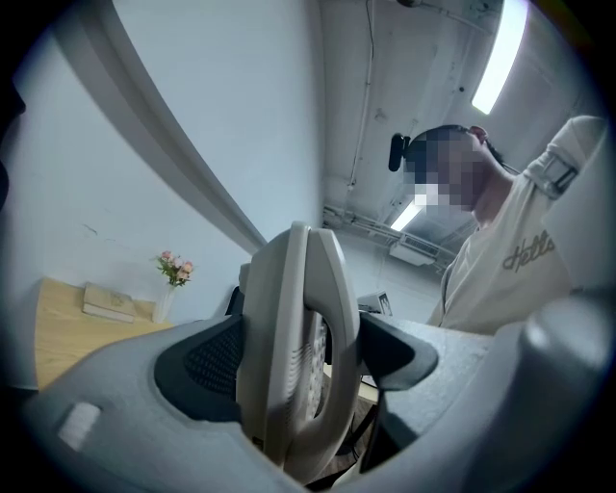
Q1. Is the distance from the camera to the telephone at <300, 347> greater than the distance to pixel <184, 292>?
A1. Nope

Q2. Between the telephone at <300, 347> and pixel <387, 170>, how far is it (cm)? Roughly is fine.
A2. 252 cm

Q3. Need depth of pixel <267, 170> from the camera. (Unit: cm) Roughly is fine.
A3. 94 cm

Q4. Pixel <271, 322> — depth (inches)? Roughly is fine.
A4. 4 in

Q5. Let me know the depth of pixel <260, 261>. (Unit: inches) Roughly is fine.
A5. 4 in

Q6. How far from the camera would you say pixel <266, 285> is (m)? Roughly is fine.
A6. 0.10 m

